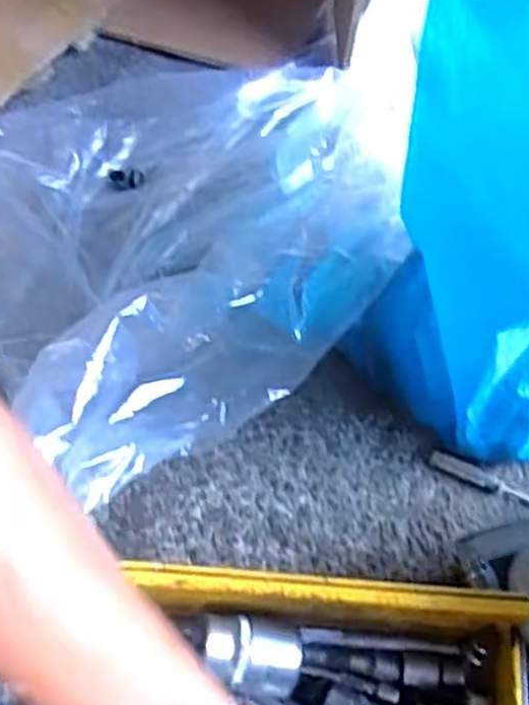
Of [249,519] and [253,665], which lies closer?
[253,665]

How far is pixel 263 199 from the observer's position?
64.4 cm

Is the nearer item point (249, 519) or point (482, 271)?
point (482, 271)

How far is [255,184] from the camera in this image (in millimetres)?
666

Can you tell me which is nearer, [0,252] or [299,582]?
[299,582]

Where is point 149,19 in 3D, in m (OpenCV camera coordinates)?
(-0.109, -0.321, 0.788)

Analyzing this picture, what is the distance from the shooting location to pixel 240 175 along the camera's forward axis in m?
0.675

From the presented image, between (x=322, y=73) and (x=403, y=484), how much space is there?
39.8 centimetres

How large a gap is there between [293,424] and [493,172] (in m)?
0.237

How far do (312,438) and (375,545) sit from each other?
0.093 metres

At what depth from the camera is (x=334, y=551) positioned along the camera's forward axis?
0.512m

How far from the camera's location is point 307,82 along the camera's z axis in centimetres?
72.4

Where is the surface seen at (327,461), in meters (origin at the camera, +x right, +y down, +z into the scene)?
(0.046, 0.080, 0.549)

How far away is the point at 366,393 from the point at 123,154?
0.310 m

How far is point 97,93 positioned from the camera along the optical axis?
2.357ft

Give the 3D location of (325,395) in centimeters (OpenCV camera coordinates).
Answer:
(4.7, 3.3, 57.5)

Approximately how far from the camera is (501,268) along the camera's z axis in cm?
42.5

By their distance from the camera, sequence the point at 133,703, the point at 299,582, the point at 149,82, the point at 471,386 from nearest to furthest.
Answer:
the point at 133,703, the point at 299,582, the point at 471,386, the point at 149,82

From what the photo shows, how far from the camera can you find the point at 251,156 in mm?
675

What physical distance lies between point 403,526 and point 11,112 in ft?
1.663

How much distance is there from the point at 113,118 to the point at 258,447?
0.342 meters

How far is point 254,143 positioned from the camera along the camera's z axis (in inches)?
26.77

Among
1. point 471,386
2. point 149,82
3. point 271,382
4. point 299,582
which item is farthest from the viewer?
point 149,82
